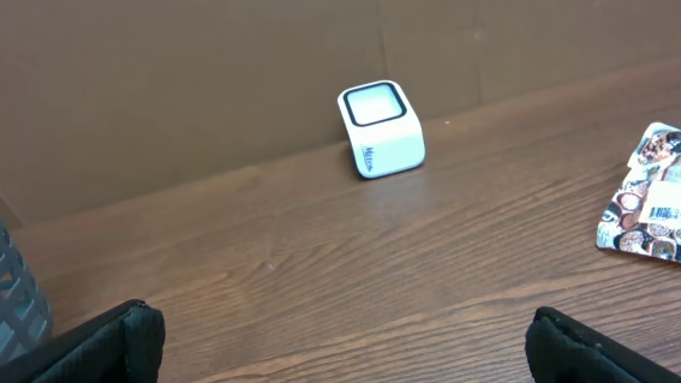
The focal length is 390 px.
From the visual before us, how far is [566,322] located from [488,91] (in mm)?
617

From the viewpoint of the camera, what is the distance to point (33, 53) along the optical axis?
1.752ft

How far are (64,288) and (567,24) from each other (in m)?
0.781

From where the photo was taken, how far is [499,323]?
284mm

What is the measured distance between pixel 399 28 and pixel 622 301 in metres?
0.449

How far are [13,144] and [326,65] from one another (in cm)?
49.7

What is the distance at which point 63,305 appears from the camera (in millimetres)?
416

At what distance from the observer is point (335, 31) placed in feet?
1.849

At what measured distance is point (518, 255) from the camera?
1.108 ft

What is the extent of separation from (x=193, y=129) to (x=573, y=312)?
1.808 ft

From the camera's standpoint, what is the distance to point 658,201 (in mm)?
311

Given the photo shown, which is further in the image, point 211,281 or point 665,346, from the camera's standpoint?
point 211,281

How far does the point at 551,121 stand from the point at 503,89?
13.0cm

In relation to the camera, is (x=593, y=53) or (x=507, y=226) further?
(x=593, y=53)

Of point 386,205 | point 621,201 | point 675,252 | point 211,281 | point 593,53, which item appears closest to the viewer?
point 675,252

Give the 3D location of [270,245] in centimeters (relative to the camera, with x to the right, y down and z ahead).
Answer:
(-7.6, 5.9, 42.9)

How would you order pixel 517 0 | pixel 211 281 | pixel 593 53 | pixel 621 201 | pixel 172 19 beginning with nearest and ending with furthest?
pixel 621 201, pixel 211 281, pixel 172 19, pixel 517 0, pixel 593 53

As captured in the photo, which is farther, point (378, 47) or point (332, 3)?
point (378, 47)

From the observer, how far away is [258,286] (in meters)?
0.375

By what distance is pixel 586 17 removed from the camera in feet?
1.963

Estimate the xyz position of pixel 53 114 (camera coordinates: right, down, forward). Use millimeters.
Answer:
(-432, -116, 579)

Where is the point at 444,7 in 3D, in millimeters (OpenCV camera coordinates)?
(153, -269, 565)

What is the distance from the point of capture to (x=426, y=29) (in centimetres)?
57.7
